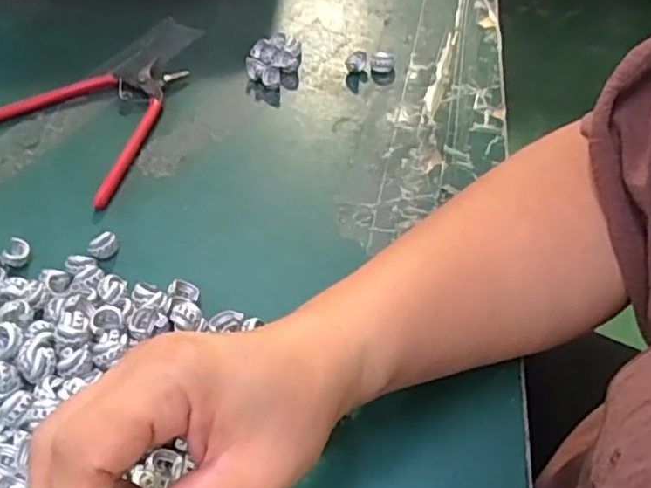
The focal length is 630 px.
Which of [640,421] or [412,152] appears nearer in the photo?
[640,421]

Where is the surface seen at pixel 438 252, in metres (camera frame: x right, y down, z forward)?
(0.049, 0.004, 0.278)

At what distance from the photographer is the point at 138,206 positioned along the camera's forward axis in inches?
15.35

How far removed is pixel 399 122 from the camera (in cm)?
43.4

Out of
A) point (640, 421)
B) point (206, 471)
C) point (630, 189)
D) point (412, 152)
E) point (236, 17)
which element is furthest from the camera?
point (236, 17)

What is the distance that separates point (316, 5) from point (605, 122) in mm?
305

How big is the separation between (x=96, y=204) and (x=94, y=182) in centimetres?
2.7

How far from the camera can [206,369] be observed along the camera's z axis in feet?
0.643

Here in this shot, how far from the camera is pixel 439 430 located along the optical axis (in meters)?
0.294

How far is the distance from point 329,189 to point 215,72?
15.0 cm

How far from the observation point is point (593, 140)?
0.969 feet

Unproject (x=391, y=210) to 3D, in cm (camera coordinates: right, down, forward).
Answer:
(3.9, -2.0, 38.5)

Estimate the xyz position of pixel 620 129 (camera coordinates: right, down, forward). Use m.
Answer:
(0.134, -0.052, 0.299)

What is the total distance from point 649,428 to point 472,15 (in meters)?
0.389

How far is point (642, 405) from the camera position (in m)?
0.230

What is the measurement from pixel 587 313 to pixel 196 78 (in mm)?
320

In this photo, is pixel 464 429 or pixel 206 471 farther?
pixel 464 429

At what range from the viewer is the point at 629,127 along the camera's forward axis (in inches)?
11.80

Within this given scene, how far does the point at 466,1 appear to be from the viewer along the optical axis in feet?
1.754

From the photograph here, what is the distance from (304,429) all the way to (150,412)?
0.055 meters

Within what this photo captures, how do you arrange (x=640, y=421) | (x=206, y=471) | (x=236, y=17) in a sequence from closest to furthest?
1. (x=206, y=471)
2. (x=640, y=421)
3. (x=236, y=17)

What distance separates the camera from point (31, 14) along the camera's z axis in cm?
53.8

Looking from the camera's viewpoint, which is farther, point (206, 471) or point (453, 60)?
point (453, 60)
